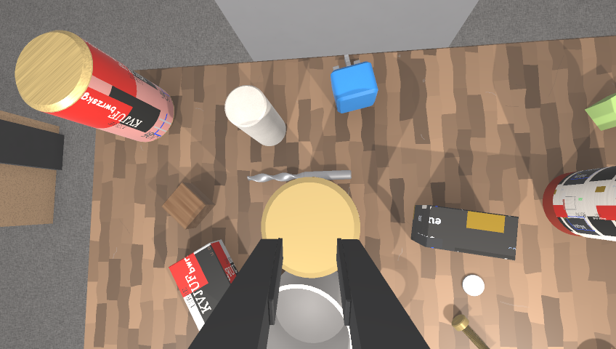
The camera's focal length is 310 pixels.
### Find the depth of the cylinder at 255,115. (in millimetres) Roughly is fine. Digits only.
249

### Report the depth value at the plug at 354,86. (in millimetres) Roughly is fine. Digits only.
282

### which is deeper the box at 465,231 or the block at 188,205
block

### From the camera, how far is the spot at pixel 521,81 in millimetres? Roughly is fine. Digits only.
307

### Quick one: the can at 310,224 nearer the lens than the mug at 309,315?
Yep.

### Work out how much farther the spot at pixel 37,27 lies from the camera than the spot at pixel 224,89 does. (in millimetres) Roughly is fine. Digits only.
1141

### hey which is further back, the spot at pixel 213,224 or the spot at pixel 35,19
spot at pixel 35,19

